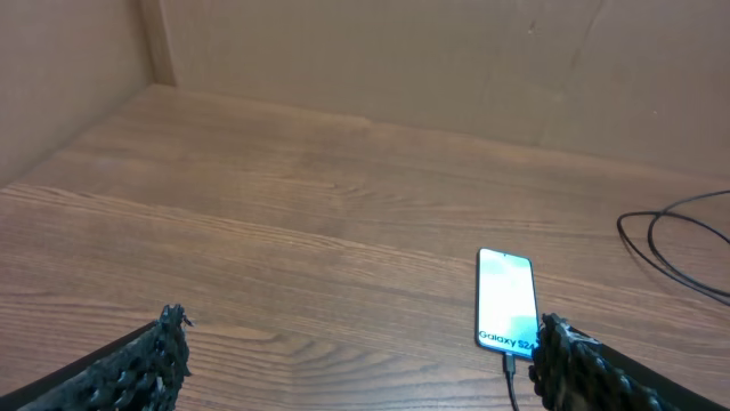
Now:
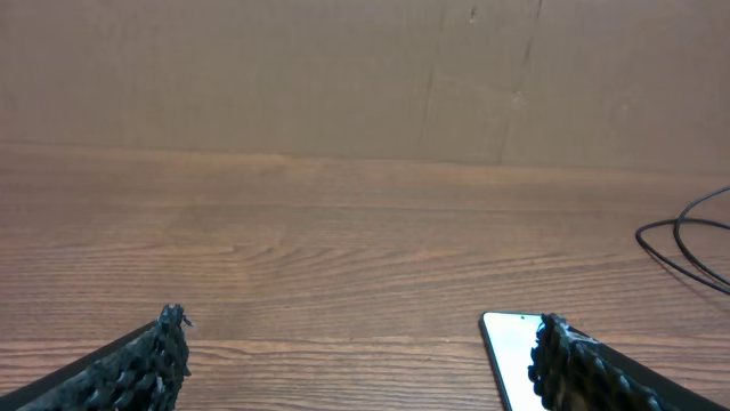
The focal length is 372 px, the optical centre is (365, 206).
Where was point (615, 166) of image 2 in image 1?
[637, 160]
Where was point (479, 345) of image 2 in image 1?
[473, 265]
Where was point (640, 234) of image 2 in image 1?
[622, 218]
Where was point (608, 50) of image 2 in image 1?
[646, 65]
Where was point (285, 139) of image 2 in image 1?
[370, 107]
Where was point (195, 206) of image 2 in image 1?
[309, 152]
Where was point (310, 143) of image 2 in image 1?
[388, 111]
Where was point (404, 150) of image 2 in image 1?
[459, 125]
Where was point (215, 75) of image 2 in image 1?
[327, 56]
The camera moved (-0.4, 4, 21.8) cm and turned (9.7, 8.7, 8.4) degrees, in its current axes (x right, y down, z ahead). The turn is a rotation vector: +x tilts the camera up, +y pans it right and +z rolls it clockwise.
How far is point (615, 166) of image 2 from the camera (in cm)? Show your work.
In image 1: (637, 160)
Lens distortion: small
Corrected for the turn = (637, 160) rotated by (-9.7, -8.7, -8.4) degrees = (552, 193)
Shift in x = 552 - 615 = -63 px
Pixels from centre = 552 - 365 = 187 px
Depth = (focal length * move right - pixels from centre * move ahead) / shift = (372 * (-0.4) - 187 * 21.8) / (-63) = (-148.8 - 4076.6) / (-63) = -4225.4 / (-63) = 67.1 cm
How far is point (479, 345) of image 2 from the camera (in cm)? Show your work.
In image 1: (473, 265)
Lens distortion: small
Corrected for the turn = (473, 265) rotated by (-9.7, -8.7, -8.4) degrees = (429, 316)
Shift in x = 429 - 479 = -50 px
Pixels from centre = 429 - 365 = 64 px
Depth = (focal length * move right - pixels from centre * move ahead) / shift = (372 * (-0.4) - 64 * 21.8) / (-50) = (-148.8 - 1395.2) / (-50) = -1544 / (-50) = 30.9 cm
